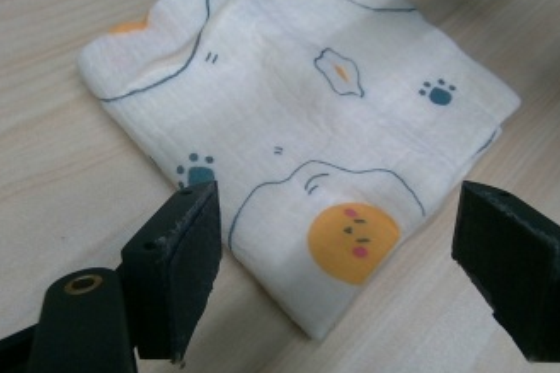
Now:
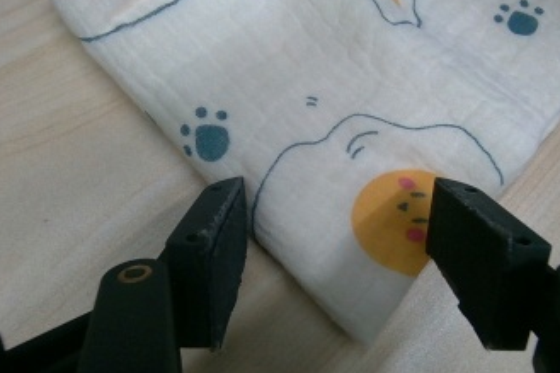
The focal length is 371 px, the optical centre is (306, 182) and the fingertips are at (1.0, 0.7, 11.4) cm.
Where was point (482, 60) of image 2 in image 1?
[409, 122]
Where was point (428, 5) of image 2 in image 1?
[369, 82]
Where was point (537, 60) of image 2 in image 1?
[450, 123]
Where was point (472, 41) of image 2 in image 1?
[402, 108]
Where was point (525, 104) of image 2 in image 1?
[440, 155]
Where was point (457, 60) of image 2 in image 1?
[389, 122]
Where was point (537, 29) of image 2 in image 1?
[451, 101]
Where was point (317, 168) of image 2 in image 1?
[281, 201]
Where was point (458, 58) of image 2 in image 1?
[390, 120]
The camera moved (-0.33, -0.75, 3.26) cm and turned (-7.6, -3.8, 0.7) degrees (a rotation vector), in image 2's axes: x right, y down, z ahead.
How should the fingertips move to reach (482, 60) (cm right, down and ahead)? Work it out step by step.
Same point in image 1: (409, 122)
Lens distortion: small
Corrected for the turn = (409, 122) rotated by (7.6, 3.8, -0.7) degrees = (439, 67)
Shift in x = 439 - 482 = -43 px
Pixels from centre = 439 - 306 = 133 px
Depth = (focal length × move right - pixels from centre × move ahead) / shift = (371 × (-0.33) - 133 × 3.26) / (-43) = (-122.43 - 433.58) / (-43) = -556.01 / (-43) = 12.9 cm
Right of the camera = (x - centre x) × depth / focal length = (482 - 306) × 12.9 / 371 = 6.1 cm
Down from the camera = (y - centre y) × depth / focal length = (60 - 182) × 12.9 / 371 = -4.2 cm
From the fingertips = (right, down, depth) - fingertips = (6.1, -4.2, 12.9) - (1.0, 0.7, 11.4) = (5.1, -4.9, 1.5) cm
If I closed now, would that point be between the fingertips? no
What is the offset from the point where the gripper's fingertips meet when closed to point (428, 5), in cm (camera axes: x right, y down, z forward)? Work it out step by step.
Same point in image 1: (369, 82)
Lens distortion: small
Corrected for the turn = (369, 82) rotated by (7.6, 3.8, -0.7) degrees = (397, 24)
Shift in x = 397 - 428 = -31 px
Pixels from centre = 397 - 306 = 91 px
Depth = (focal length × move right - pixels from centre × move ahead) / shift = (371 × (-0.33) - 91 × 3.26) / (-31) = (-122.43 - 296.66) / (-31) = -419.09 / (-31) = 13.5 cm
Right of the camera = (x - centre x) × depth / focal length = (428 - 306) × 13.5 / 371 = 4.4 cm
Down from the camera = (y - centre y) × depth / focal length = (5 - 182) × 13.5 / 371 = -6.4 cm
From the fingertips = (right, down, depth) - fingertips = (4.4, -6.4, 13.5) - (1.0, 0.7, 11.4) = (3.4, -7.1, 2.1) cm
If I closed now, would that point be between the fingertips? no
